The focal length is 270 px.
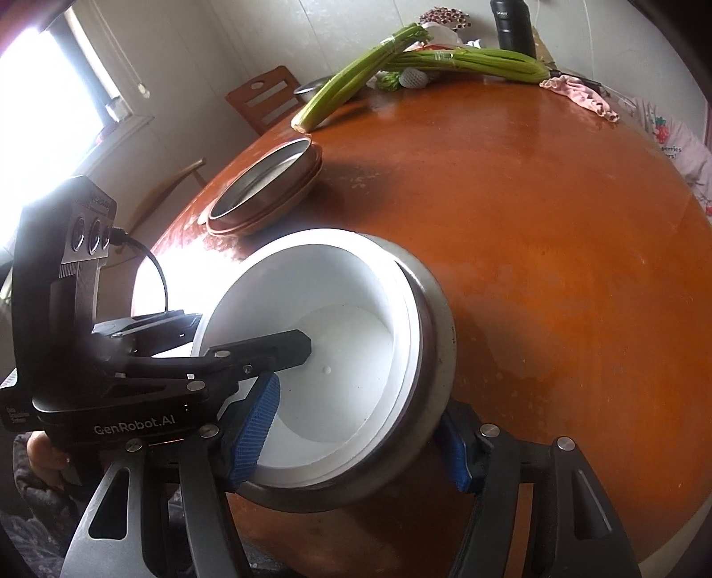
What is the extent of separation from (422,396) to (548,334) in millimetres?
103

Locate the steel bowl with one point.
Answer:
(436,347)

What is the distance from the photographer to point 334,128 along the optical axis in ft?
1.324

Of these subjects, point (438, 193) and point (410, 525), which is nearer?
point (410, 525)

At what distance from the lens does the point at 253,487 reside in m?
0.089

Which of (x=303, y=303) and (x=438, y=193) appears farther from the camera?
(x=438, y=193)

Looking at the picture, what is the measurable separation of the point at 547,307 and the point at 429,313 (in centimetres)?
10.1

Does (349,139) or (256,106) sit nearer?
(349,139)

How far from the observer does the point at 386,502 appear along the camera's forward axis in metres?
0.112

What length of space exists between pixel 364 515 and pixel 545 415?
0.108 metres

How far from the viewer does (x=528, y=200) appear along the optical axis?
0.189 meters

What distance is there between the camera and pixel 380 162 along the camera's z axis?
0.286 metres

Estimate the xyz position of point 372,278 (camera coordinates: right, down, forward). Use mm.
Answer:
(9, -11, 112)

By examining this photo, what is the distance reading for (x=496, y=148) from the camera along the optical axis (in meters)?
0.244

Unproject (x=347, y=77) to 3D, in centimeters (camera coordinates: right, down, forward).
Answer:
(-0.7, -42.0, 37.9)

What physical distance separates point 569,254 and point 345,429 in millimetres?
189

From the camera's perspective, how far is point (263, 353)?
4.78 inches

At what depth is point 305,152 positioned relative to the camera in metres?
0.229
